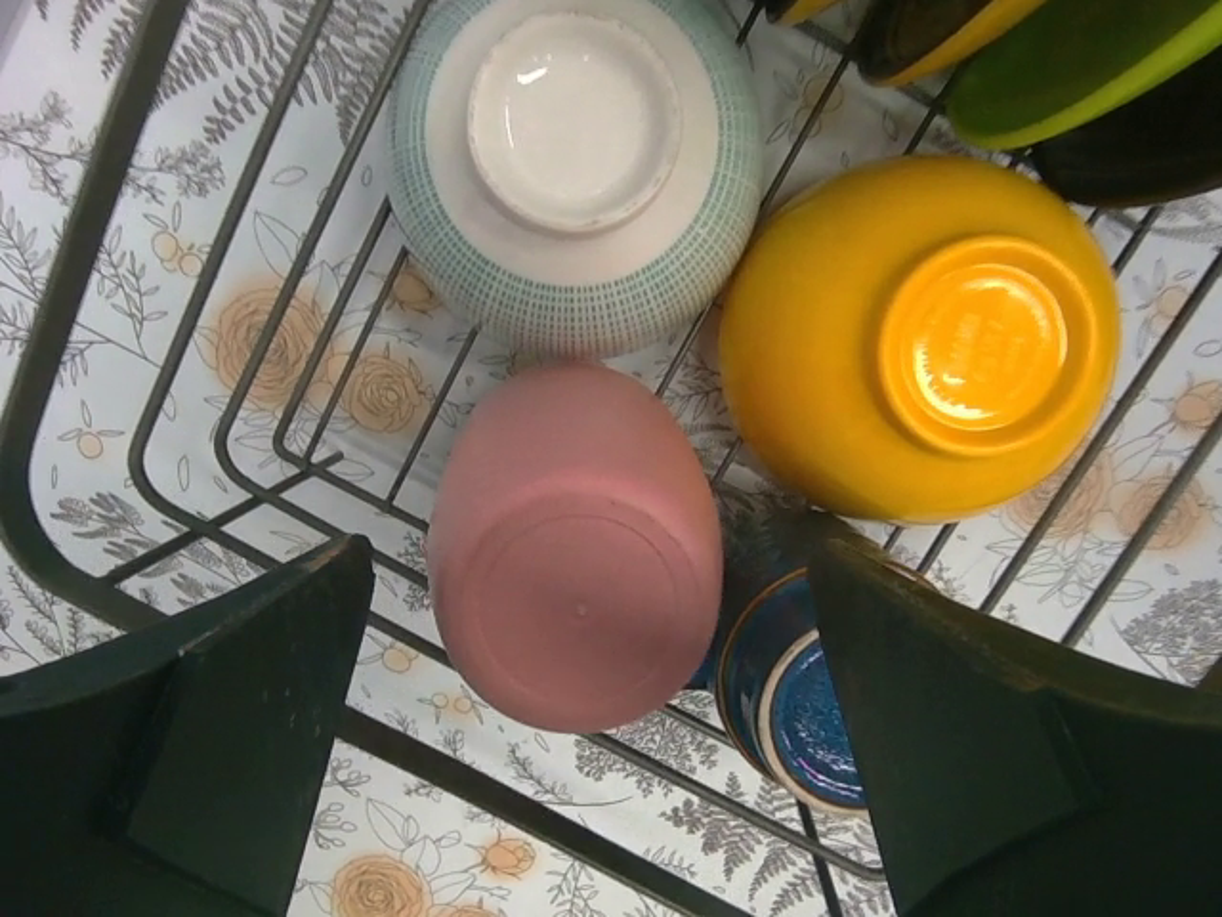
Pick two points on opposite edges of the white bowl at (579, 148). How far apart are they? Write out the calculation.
Physical size: about 9.5 cm
Edges: (394, 178), (760, 178)
Size in pixels = 760 - 394 = 366 px
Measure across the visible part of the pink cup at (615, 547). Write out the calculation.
Physical size: about 5.6 cm
Edges: (428, 547), (720, 547)
Size in pixels = 720 - 428 = 292 px
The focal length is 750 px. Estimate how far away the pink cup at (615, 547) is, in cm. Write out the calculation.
Distance = focal length * physical size / size in pixels = 750 * 5.6 / 292 = 14.4 cm
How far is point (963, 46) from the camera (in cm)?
15.6
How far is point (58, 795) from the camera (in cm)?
6.4
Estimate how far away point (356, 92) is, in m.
0.243
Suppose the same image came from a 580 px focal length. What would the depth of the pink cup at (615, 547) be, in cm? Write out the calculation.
Distance = focal length * physical size / size in pixels = 580 * 5.6 / 292 = 11.1 cm
